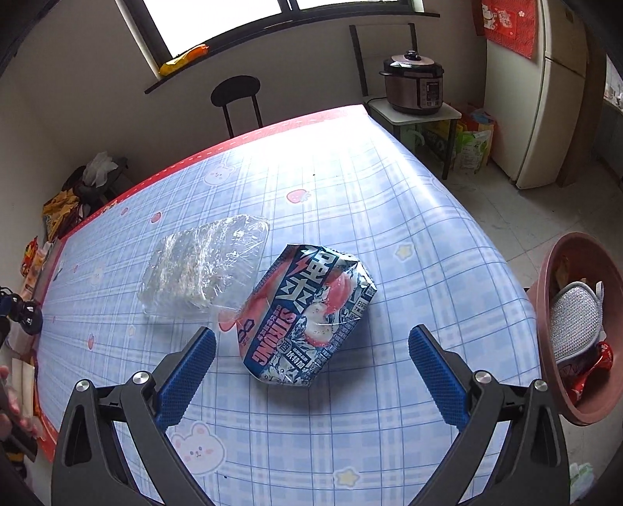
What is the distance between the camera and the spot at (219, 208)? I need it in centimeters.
32 centimeters or so.

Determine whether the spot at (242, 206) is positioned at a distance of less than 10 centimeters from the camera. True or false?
false

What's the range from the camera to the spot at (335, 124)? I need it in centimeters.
Maybe 37 centimeters.

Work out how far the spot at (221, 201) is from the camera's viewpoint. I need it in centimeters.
Around 33 centimeters.

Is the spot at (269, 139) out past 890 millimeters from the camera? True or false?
false

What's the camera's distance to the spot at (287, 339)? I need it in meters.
0.17 meters.

